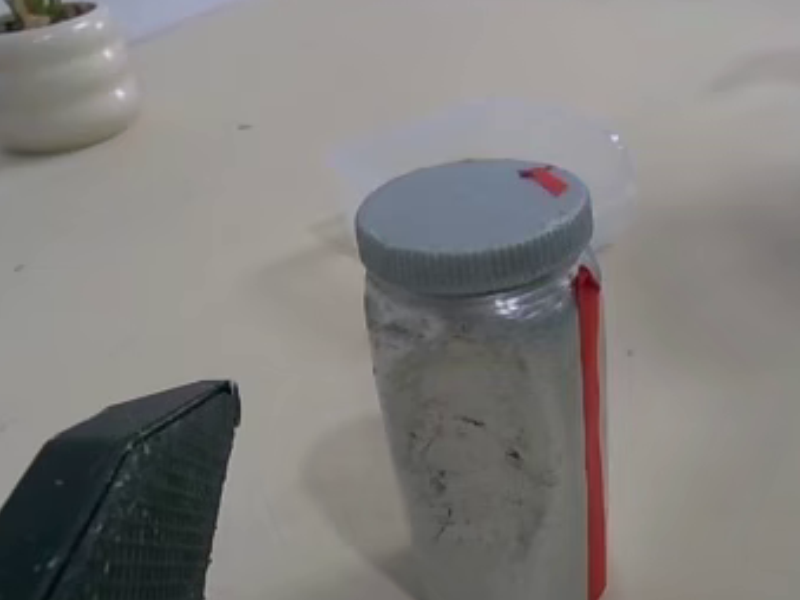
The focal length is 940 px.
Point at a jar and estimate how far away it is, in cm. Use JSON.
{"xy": [482, 279], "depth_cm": 16.5}
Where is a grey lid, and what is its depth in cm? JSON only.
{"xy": [463, 227], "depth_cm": 16.9}
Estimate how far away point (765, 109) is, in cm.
48.3
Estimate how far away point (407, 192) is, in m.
0.185
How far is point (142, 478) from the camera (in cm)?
7.6
